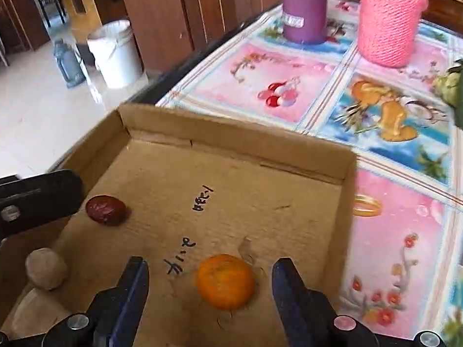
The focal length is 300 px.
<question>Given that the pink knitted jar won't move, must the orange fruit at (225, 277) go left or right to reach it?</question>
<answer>right</answer>
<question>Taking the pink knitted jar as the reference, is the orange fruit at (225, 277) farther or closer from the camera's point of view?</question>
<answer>closer</answer>
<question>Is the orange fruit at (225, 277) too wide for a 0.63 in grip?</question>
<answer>yes</answer>
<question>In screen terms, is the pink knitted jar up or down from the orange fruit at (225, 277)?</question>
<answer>up</answer>
